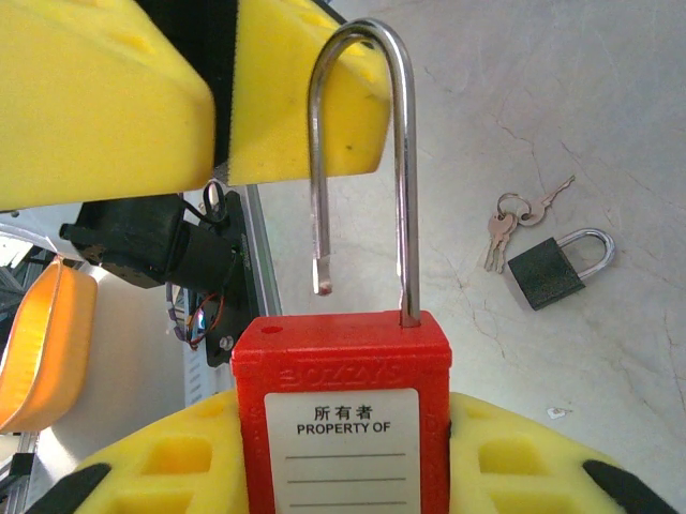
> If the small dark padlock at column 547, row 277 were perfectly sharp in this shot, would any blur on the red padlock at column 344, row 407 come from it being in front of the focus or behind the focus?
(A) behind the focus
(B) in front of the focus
(B) in front of the focus
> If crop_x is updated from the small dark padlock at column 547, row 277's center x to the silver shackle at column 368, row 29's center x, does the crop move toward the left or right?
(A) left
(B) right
(A) left
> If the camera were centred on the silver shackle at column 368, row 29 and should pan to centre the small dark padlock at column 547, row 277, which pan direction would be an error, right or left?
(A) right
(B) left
(B) left
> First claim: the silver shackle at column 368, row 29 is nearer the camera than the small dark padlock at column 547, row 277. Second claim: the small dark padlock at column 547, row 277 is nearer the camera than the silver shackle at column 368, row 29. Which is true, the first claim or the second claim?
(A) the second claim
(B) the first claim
(B) the first claim
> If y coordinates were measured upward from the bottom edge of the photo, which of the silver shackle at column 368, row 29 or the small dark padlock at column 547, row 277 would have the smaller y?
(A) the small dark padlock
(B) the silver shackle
(A) the small dark padlock
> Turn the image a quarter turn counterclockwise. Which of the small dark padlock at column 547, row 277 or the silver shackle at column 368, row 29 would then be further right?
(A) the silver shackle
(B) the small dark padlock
(B) the small dark padlock
